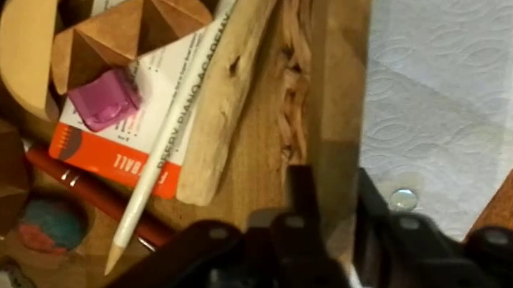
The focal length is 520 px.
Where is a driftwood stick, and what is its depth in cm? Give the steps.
Location: (230, 70)
Endpoints: (210, 64), (251, 78)
Span in the image = √((251 − 210)² + (78 − 64)²) = 43 px
True span ≈ 2.0 cm
Distance from the camera = focal length × true span ÷ span in the image = 520 × 2.0 ÷ 43 = 24.2 cm
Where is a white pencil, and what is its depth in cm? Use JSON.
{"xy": [176, 117], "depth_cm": 24.3}
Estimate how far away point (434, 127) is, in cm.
38.3
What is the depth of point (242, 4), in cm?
22.9
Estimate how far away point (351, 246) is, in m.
0.148
